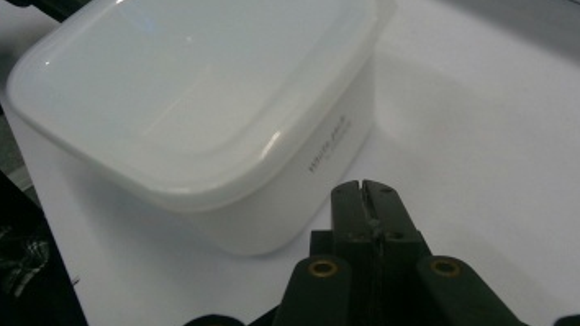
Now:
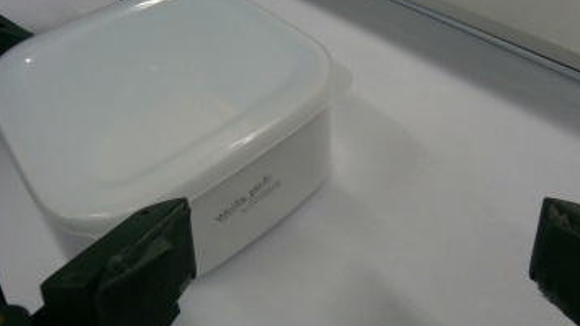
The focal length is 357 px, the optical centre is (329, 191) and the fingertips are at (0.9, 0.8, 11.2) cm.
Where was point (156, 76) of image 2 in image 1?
[195, 46]
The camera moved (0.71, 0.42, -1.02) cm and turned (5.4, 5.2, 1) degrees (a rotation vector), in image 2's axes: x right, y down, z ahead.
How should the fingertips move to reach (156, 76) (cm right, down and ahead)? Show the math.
Match in image 1: (195, 46)
Lens distortion: small
Without the rotation = (195, 46) rotated by (-5.4, -5.2, -1) degrees = (160, 82)
Shift in y = 82 − 76 = 6 px, too small to triangulate
Estimated depth ≈ 13.9 cm
Right of the camera = (x − centre x) × depth / focal length = (156 − 329) × 13.9 / 357 = -6.7 cm
Down from the camera = (y − centre y) × depth / focal length = (76 − 191) × 13.9 / 357 = -4.5 cm
From the fingertips = (right, down, depth) − fingertips = (-6.7, -4.5, 13.9) − (0.9, 0.8, 11.2) = (-7.6, -5.3, 2.7) cm
Is that point where the fingertips would close? no
